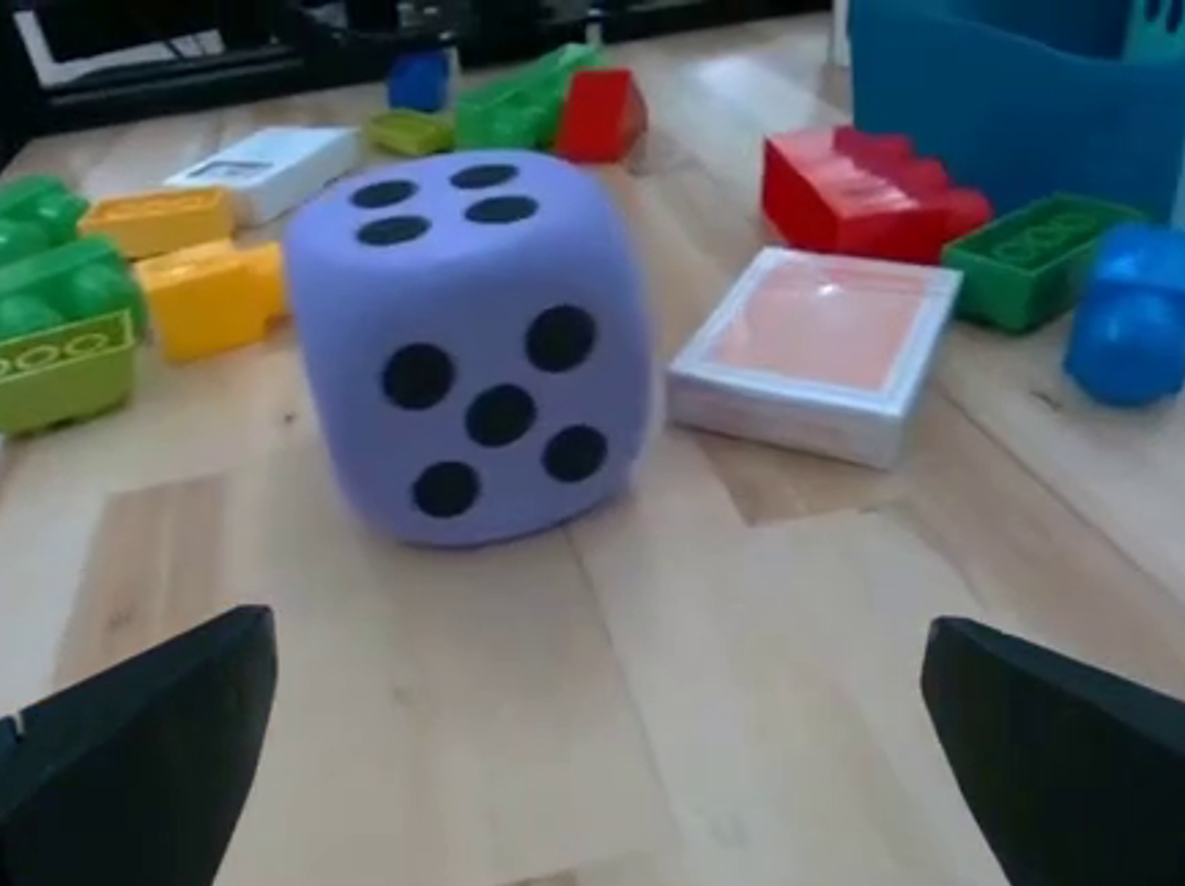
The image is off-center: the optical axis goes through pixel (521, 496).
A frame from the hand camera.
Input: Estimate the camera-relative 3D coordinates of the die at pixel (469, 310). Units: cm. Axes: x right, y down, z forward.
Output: (-1.1, -4.0, 19.4)
